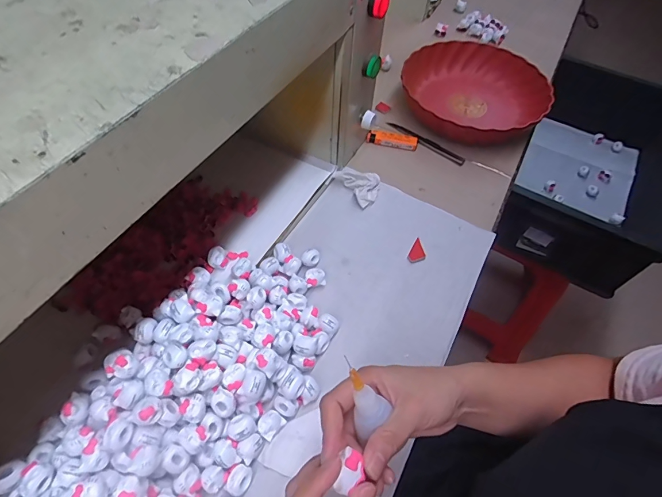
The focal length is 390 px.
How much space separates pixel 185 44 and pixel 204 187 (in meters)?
0.29

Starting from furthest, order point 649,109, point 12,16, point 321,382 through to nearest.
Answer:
point 649,109 → point 321,382 → point 12,16

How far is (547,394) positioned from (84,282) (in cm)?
48.2

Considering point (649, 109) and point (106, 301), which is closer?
point (106, 301)

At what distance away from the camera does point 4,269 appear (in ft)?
0.66

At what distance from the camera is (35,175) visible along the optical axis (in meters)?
0.20

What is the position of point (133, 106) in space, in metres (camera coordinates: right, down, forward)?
(-0.117, -0.084, 0.231)

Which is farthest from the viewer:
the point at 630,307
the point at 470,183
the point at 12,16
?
the point at 630,307

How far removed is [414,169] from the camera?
0.61m

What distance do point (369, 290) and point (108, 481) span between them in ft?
1.03

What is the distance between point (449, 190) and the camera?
58.4 cm

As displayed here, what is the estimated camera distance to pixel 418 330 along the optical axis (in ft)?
1.49

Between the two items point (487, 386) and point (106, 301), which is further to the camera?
point (106, 301)

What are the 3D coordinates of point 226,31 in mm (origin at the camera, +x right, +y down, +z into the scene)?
(-75, -155, 279)

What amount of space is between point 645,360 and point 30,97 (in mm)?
478

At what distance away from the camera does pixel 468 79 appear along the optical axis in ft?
2.30

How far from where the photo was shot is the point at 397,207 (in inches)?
21.75

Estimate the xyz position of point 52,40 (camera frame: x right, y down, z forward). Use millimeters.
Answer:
(-184, -137, 257)

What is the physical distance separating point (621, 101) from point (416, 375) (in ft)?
2.93

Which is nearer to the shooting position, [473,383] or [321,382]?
[473,383]

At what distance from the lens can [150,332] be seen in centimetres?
39.4

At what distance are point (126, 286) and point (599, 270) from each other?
0.77 meters

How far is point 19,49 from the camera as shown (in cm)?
25.1
